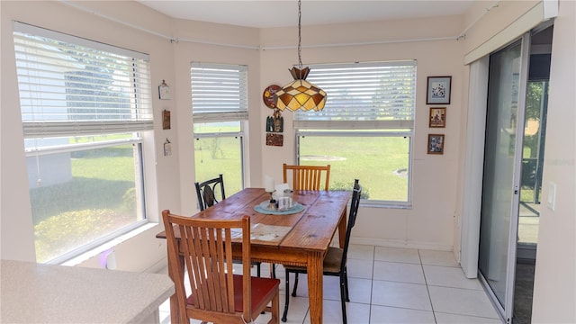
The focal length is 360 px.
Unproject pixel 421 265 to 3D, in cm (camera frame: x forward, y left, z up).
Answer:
(352, -131, -101)

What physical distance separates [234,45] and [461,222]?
2.91 metres

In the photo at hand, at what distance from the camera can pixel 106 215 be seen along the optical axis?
2.92 m

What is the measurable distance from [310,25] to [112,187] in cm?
257

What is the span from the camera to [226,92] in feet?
12.8

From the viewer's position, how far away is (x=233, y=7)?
128 inches

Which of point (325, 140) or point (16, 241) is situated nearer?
point (16, 241)

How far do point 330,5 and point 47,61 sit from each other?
2.27 meters

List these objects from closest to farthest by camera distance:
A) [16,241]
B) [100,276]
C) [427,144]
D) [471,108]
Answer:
[100,276], [16,241], [471,108], [427,144]

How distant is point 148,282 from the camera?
1.05 meters

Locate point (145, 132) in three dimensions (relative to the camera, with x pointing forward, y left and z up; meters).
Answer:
(3.28, 1.30, 0.27)

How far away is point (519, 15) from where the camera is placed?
2.06m

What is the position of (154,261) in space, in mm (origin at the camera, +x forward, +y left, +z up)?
(3336, 1241, -924)

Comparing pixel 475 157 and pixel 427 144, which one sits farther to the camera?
pixel 427 144

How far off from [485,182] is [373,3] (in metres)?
1.83

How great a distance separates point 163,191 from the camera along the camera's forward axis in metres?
3.47

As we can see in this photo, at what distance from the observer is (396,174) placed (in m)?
3.99

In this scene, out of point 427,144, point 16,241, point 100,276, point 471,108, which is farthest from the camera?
point 427,144

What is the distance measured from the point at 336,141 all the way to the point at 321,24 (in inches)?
50.3

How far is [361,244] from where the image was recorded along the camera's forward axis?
4.08m

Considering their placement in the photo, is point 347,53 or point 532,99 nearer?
point 532,99

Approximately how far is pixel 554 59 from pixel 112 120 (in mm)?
2879

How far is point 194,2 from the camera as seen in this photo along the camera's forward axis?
122 inches
